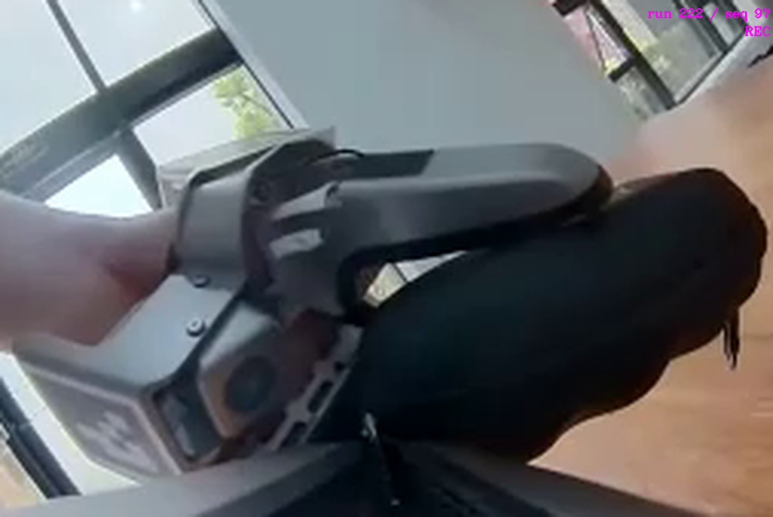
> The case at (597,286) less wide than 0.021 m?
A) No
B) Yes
A) No
